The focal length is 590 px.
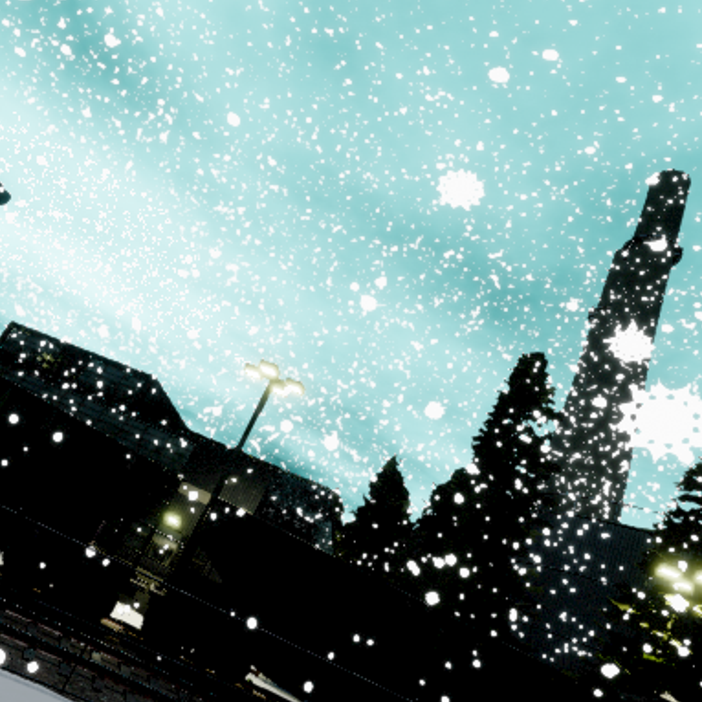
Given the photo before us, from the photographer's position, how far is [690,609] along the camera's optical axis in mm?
22026

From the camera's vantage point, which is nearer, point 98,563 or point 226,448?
point 98,563

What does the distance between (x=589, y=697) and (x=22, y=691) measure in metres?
15.5

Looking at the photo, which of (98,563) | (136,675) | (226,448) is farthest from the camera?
(226,448)

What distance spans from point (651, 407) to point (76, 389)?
3035 cm

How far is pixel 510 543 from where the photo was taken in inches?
1202

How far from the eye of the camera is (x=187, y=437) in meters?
26.3

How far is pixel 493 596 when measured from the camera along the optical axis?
2738cm

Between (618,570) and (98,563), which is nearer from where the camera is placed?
(98,563)

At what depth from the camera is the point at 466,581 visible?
92.7ft

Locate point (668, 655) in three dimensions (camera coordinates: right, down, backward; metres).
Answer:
(11.57, 11.36, -22.67)

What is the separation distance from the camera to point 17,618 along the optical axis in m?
11.4

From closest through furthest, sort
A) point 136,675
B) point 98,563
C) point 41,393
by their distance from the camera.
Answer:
1. point 136,675
2. point 98,563
3. point 41,393

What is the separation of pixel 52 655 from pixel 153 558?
15079 mm

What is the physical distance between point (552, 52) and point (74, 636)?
42.9ft

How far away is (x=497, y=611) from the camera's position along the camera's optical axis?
90.4 ft

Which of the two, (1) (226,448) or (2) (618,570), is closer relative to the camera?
(1) (226,448)

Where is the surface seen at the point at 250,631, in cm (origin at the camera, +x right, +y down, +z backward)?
(-273, 746, -1501)

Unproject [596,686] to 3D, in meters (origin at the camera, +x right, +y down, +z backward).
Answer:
(9.34, 13.06, -23.33)

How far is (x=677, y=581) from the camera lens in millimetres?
23314

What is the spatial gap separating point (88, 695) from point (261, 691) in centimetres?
933

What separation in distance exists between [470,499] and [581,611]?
24.7 feet

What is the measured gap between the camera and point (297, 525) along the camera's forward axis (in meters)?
32.0
